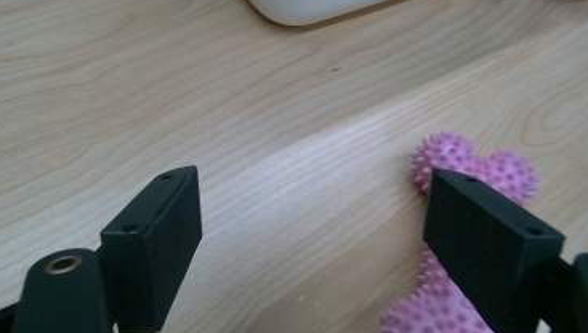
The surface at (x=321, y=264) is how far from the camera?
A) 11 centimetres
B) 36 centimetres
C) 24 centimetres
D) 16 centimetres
D

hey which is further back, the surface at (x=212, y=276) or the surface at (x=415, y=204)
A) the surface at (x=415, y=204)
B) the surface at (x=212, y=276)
A

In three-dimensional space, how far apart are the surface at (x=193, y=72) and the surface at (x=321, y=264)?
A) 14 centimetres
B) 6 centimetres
A

